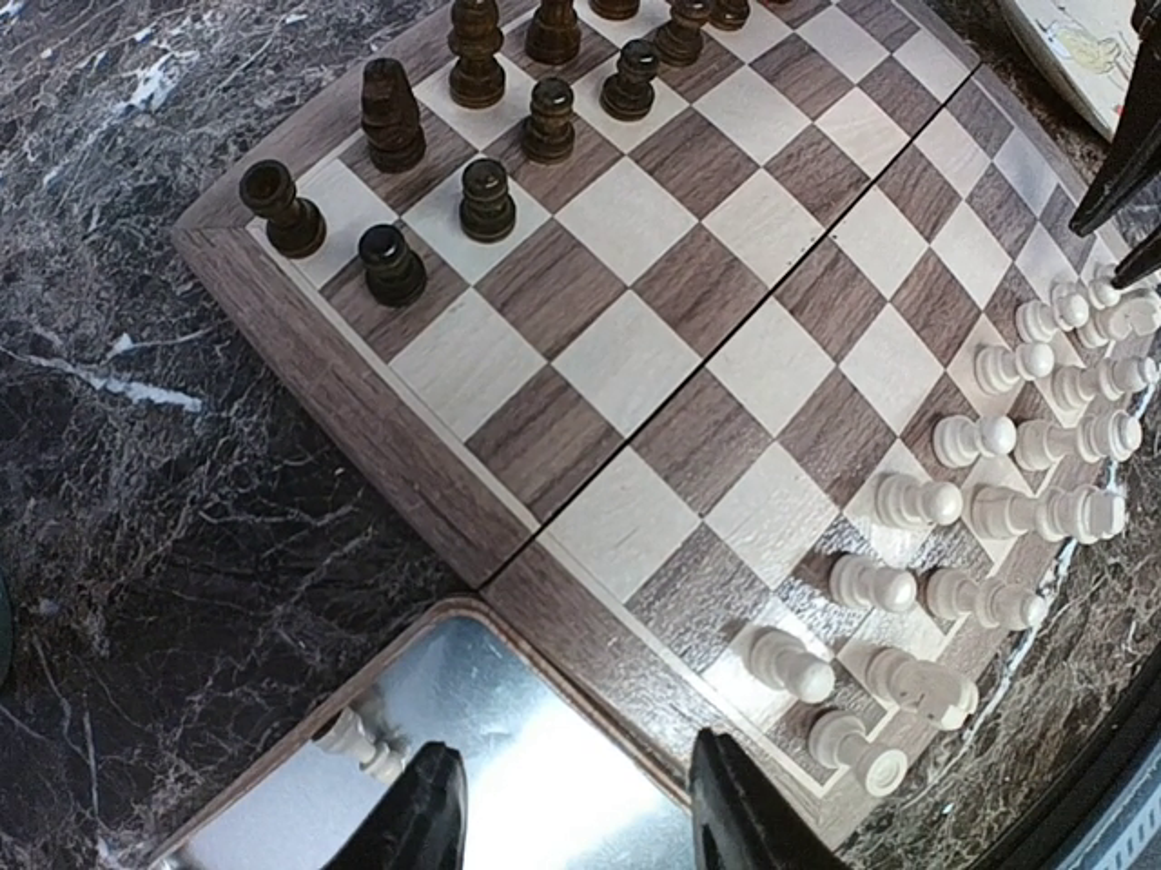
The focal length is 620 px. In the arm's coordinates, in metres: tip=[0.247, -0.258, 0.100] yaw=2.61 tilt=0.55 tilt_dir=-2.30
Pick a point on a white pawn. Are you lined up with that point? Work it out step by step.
White pawn: pixel (837, 742)
Spot straight below the gripper: (548, 671)
Gap right in the picture ≈ 0.079 m
Gap up in the picture ≈ -0.026 m
Picture right, in the arm's axes = (cos(yaw), sin(yaw)) = (cos(2.61), sin(2.61)) = (-0.862, 0.507)
Picture up, in the arm's axes = (-sin(yaw), cos(yaw)) = (-0.507, -0.862)
Move = gap right * picture right + gap up * picture up = 0.079 * (-0.862, 0.507) + (-0.026) * (-0.507, -0.862) = (-0.055, 0.062) m
New position = tip + move = (0.247, -0.258) + (-0.055, 0.062) = (0.192, -0.196) m
Length of the move = sqrt((-0.055)^2 + 0.062^2) = 0.083 m
Lined up (within 0.02 m)? 0.083 >= 0.02, so no
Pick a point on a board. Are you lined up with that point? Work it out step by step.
Board: pixel (639, 406)
Spot straight below the gripper: (548, 671)
Gap right in the picture ≈ 0.025 m
Gap up in the picture ≈ 0.069 m
Picture right, in the arm's axes = (cos(yaw), sin(yaw)) = (cos(2.61), sin(2.61)) = (-0.862, 0.507)
Picture up, in the arm's axes = (-sin(yaw), cos(yaw)) = (-0.507, -0.862)
Move = gap right * picture right + gap up * picture up = 0.025 * (-0.862, 0.507) + 0.069 * (-0.507, -0.862) = (-0.057, -0.047) m
New position = tip + move = (0.247, -0.258) + (-0.057, -0.047) = (0.190, -0.305) m
Length of the move = sqrt((-0.057)^2 + (-0.047)^2) = 0.074 m
Lined up (within 0.02 m)? 0.074 >= 0.02, so no
